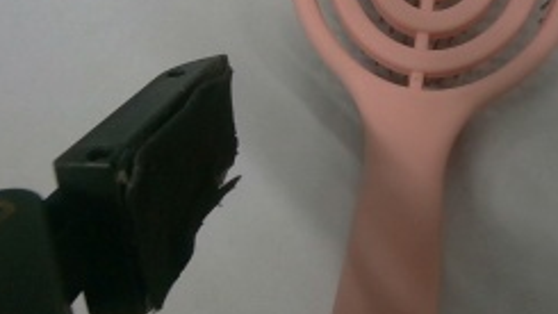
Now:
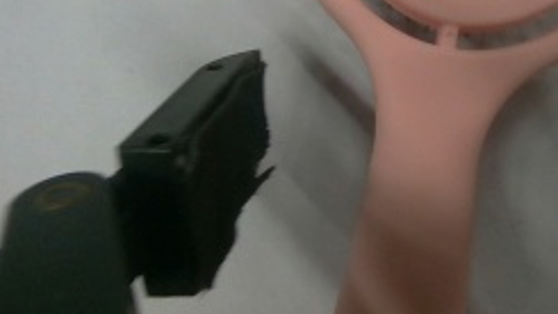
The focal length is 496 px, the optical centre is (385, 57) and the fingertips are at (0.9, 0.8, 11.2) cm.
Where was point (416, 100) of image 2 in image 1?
[394, 130]
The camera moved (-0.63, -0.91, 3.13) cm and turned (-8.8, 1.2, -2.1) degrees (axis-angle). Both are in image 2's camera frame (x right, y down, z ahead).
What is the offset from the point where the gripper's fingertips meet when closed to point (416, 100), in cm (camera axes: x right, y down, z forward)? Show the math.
In image 1: (394, 130)
Lens distortion: small
Without the rotation = (394, 130) rotated by (8.8, -1.2, 2.1) degrees = (382, 53)
Parallax in y = 53 - 100 = -47 px
Pixels from centre = 53 - 57 = -4 px
Depth = (focal length × move down - pixels from centre × move ahead) / parallax = (496 × (-0.91) - (-4) × 3.13) / (-47) = (-451.36 - (-12.52)) / (-47) = -438.84 / (-47) = 9.3 cm
Right of the camera = (x - centre x) × depth / focal length = (416 - 385) × 9.3 / 496 = 0.6 cm
Down from the camera = (y - centre y) × depth / focal length = (100 - 57) × 9.3 / 496 = 0.8 cm
From the fingertips = (right, down, depth) - fingertips = (0.6, 0.8, 9.3) - (0.9, 0.8, 11.2) = (-0.3, 0.0, -1.9) cm
Is that point where the fingertips would close? yes
